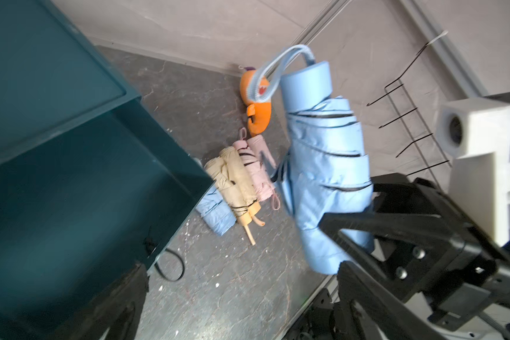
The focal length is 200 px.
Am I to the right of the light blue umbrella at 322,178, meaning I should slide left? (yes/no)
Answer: no
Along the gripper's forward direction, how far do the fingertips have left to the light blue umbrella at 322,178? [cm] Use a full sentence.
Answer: Along the tool axis, the light blue umbrella at 322,178 sits beyond the tool tip by 5.8 cm.
